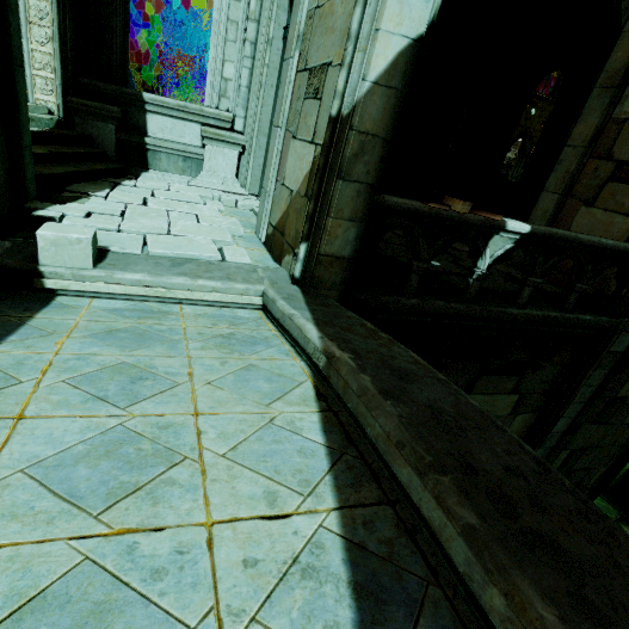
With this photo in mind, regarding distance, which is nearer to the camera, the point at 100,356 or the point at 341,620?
the point at 341,620

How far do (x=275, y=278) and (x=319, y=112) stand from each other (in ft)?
6.42

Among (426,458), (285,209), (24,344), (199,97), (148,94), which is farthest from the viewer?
(199,97)

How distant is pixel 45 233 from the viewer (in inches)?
138

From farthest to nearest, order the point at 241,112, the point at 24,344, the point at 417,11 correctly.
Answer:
the point at 241,112 > the point at 417,11 > the point at 24,344

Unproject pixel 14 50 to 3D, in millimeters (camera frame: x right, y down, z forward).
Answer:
(-3572, -3128, 4460)

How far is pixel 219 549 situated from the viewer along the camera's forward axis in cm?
147

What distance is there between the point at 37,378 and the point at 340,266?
327 cm

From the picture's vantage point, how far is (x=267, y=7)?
791 centimetres

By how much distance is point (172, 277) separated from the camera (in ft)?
13.5

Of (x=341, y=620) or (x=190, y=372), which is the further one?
(x=190, y=372)

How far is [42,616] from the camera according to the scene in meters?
1.12

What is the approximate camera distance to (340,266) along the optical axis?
15.2 ft

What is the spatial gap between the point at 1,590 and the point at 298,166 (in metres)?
4.85

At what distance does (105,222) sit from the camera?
4933 millimetres

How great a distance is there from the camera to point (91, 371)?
2439 mm

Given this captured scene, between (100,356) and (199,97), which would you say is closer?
(100,356)

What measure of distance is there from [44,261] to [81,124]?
18.1ft

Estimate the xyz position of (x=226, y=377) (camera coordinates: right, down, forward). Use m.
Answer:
(-0.65, 0.47, 2.73)

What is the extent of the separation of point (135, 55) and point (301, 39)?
12602mm

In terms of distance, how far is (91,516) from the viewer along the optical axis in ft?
4.82

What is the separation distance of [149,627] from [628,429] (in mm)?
11596

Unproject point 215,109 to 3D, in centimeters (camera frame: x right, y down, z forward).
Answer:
(-226, -462, 873)
